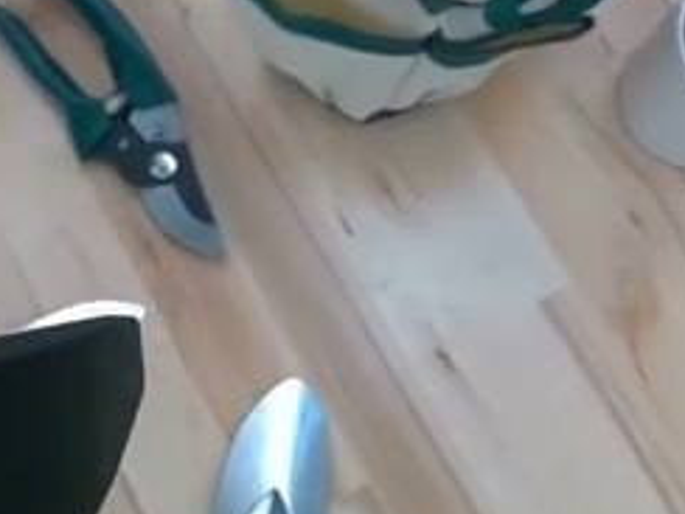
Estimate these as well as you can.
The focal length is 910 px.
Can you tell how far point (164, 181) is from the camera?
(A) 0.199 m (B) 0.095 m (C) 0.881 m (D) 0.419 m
D
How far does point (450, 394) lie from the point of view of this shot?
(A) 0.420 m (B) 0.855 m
A
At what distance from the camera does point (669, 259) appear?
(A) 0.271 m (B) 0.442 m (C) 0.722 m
B
